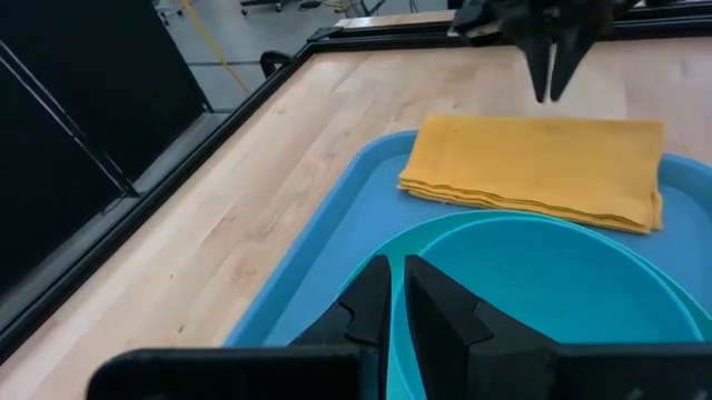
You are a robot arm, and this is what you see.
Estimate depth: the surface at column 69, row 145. 185.8 centimetres or so.
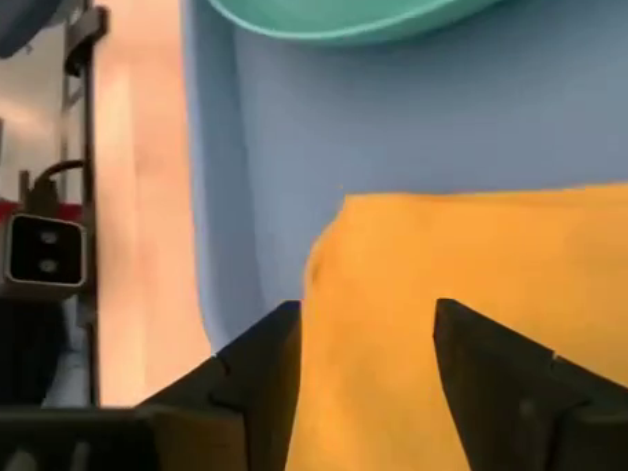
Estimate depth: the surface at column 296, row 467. 15.6 centimetres or so.
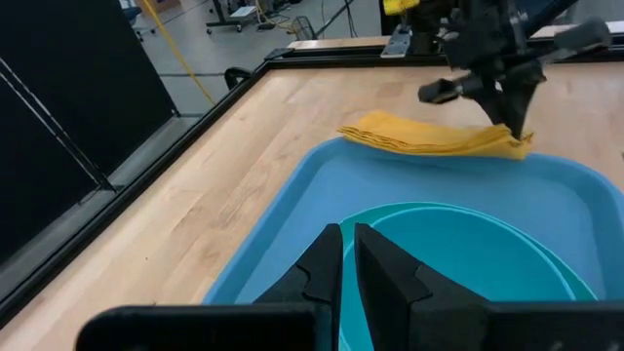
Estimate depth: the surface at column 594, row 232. 30.6 centimetres or so.
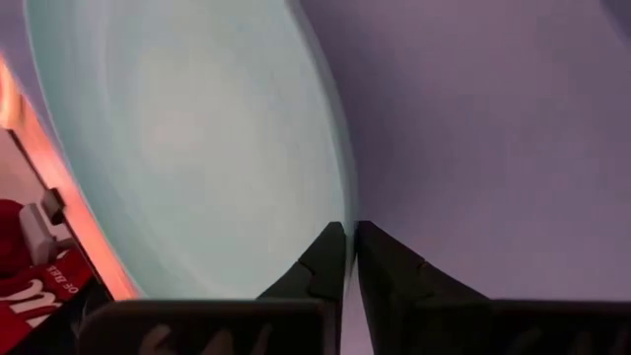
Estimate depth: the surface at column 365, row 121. 13.8 centimetres or so.
